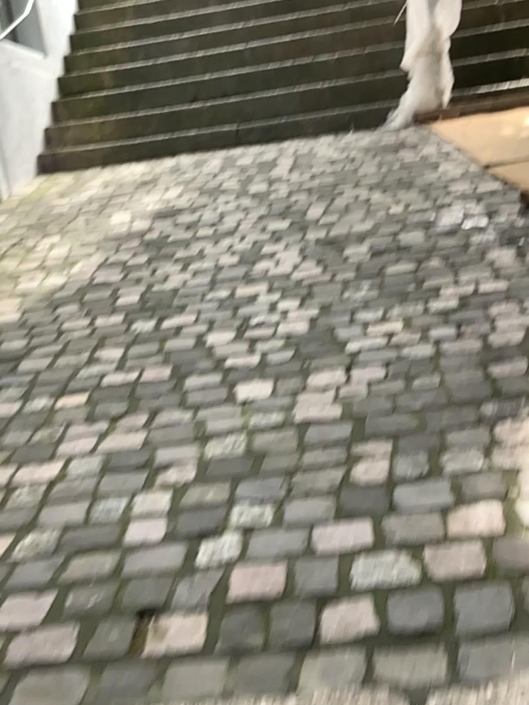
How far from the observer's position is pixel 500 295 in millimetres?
2667

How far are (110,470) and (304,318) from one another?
2.95 ft

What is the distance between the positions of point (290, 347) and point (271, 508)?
862 mm

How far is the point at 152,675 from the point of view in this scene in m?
1.36

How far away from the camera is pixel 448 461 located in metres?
1.83

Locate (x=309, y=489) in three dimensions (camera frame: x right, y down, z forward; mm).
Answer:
(80, 244, 1801)

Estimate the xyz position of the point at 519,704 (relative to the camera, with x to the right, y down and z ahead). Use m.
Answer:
(0.30, 0.41, 1.16)

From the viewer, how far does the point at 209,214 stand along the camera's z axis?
4.29 meters

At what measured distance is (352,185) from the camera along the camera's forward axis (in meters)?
4.25

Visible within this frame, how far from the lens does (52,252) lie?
13.4 ft

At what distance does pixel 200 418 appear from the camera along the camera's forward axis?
7.28 feet

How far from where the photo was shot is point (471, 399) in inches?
82.1

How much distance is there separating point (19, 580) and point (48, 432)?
641 millimetres

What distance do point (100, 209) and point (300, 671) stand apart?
3.71 meters

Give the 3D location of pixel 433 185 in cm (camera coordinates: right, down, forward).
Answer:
(66, -65, 398)

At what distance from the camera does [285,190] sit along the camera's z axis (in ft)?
14.5
